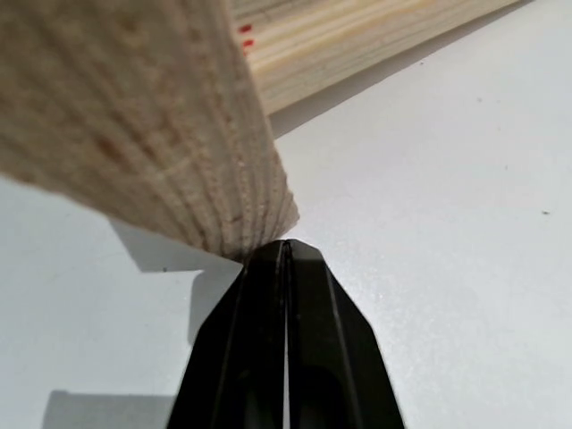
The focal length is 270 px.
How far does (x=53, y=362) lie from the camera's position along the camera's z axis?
0.09 metres

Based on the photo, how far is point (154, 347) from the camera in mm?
91

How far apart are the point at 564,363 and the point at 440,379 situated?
0.04m

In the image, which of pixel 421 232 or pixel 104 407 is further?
pixel 421 232

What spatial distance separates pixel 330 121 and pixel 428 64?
6.1 centimetres

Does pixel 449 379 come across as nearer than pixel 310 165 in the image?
Yes

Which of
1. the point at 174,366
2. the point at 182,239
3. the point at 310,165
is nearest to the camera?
the point at 182,239

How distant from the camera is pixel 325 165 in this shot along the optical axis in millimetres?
116

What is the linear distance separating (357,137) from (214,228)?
8.2 centimetres

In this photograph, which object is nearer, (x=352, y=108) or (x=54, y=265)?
(x=54, y=265)

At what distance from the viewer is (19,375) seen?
8.8 centimetres

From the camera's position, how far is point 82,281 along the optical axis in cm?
10.0

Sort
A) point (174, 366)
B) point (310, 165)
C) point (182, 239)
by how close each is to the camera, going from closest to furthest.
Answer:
1. point (182, 239)
2. point (174, 366)
3. point (310, 165)

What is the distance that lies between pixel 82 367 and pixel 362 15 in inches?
6.25

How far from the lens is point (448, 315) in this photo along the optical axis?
0.308ft

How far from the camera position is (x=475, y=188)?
0.11m

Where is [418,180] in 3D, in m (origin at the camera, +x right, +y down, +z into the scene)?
(0.055, -0.020, 0.113)

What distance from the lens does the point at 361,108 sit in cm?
12.5

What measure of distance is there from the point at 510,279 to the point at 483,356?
3.0cm

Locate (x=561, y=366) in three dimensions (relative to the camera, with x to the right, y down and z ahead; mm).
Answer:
(90, 45, 86)

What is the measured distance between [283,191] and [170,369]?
0.225 feet

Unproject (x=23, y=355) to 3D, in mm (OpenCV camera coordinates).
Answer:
(-89, 43, 91)

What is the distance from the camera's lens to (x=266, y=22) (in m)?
0.10
